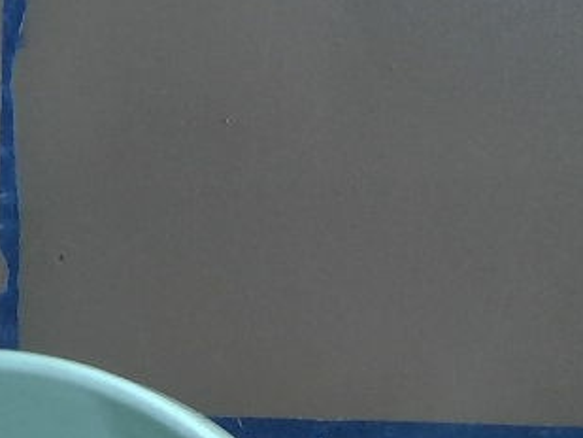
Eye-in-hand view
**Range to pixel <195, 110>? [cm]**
about 29.5 cm

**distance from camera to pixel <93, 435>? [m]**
about 0.186 m

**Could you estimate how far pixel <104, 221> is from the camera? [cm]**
about 30.0 cm

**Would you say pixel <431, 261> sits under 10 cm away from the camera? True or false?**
false

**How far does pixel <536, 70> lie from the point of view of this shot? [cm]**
about 26.5 cm

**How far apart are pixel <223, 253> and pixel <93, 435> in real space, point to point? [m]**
about 0.109 m

